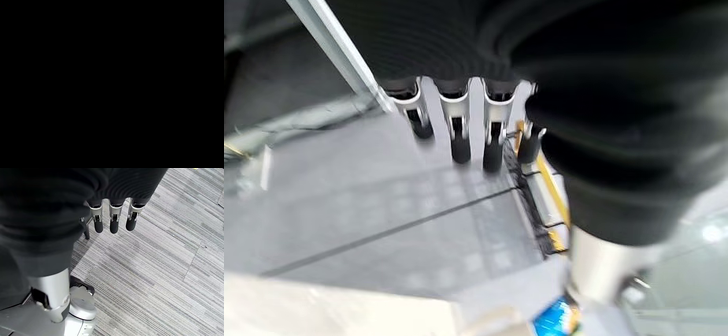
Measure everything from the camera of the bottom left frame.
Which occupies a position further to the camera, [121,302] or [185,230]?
[185,230]

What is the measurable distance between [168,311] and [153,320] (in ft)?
0.308

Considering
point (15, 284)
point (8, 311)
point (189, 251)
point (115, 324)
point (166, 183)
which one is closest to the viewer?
point (8, 311)

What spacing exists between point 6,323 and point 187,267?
79.7 centimetres

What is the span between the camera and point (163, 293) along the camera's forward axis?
2.006ft

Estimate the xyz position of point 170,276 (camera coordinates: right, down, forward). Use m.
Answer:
(0.364, 0.106, 0.635)

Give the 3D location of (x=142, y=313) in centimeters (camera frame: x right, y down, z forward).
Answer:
(18.8, 29.4, 58.1)

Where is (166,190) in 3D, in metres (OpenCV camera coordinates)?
(0.406, -0.457, 0.754)

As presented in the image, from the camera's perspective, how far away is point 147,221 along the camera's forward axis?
2.280 ft

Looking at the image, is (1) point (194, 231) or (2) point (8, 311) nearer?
(2) point (8, 311)

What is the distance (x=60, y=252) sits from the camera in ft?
0.212

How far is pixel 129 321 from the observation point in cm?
56.8

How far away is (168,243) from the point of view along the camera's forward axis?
2.216ft

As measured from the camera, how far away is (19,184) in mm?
37

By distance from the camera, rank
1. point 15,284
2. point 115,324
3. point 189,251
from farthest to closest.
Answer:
point 189,251
point 115,324
point 15,284

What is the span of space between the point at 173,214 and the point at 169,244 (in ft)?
0.687

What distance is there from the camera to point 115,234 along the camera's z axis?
660mm

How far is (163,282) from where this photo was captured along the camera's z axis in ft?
2.045

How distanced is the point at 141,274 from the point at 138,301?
0.147 meters

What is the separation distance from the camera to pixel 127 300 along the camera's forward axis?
587 mm

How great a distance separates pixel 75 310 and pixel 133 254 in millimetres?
469

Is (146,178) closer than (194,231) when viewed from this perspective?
Yes

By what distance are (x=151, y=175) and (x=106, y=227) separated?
0.606m
